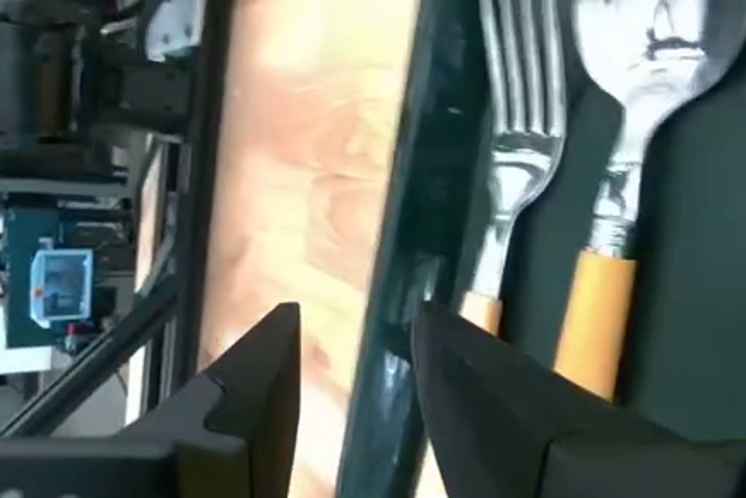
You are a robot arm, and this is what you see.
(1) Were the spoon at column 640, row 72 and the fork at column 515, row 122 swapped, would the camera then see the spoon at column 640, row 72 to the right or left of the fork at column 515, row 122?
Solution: Left
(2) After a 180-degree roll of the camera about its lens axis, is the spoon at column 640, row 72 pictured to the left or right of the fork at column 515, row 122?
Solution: Left
